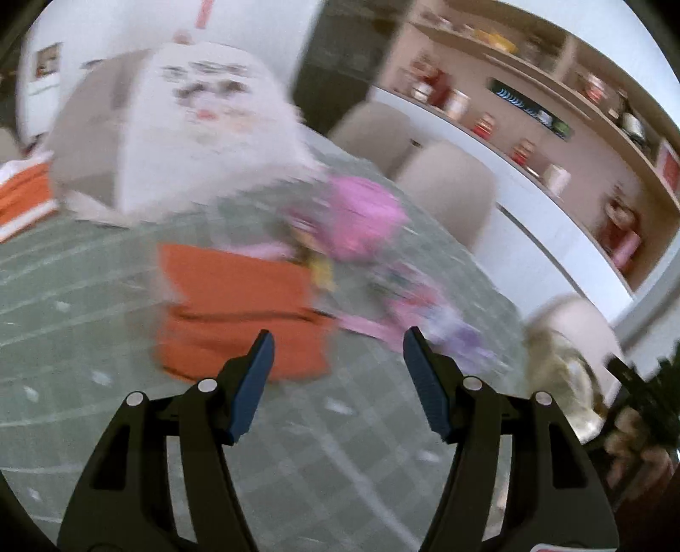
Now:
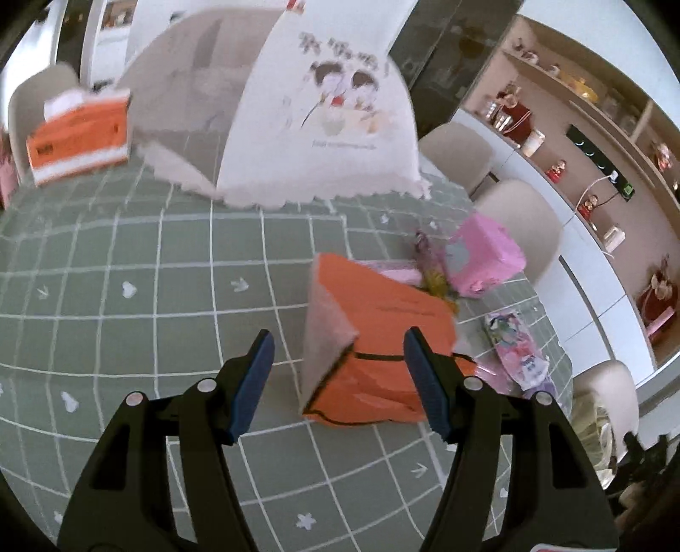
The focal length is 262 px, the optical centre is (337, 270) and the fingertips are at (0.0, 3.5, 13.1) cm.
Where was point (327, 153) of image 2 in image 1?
[207, 161]
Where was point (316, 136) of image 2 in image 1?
[194, 149]
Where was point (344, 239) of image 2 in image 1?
[225, 233]
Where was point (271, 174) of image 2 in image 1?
[161, 192]
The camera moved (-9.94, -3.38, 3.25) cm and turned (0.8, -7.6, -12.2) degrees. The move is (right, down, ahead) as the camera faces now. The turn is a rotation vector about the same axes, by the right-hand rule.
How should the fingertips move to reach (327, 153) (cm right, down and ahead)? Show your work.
In image 1: (207, 161)
Lens distortion: too large to triangulate
Depth ≈ 31.7 cm
Right of the camera ≈ -1.3 cm
Down from the camera ≈ -15.3 cm
From the fingertips = (right, down, depth) − fingertips = (-1.3, -15.3, 31.7) − (0.0, 3.5, 13.1) = (-1.3, -18.8, 18.6) cm
If I closed now, would that point be between the fingertips? no
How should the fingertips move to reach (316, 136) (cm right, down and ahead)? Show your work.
In image 1: (194, 149)
Lens distortion: too large to triangulate
Depth ≈ 29.8 cm
Right of the camera ≈ -2.6 cm
Down from the camera ≈ -16.9 cm
From the fingertips = (right, down, depth) − fingertips = (-2.6, -16.9, 29.8) − (0.0, 3.5, 13.1) = (-2.6, -20.4, 16.7) cm
If I closed now, would that point be between the fingertips? no
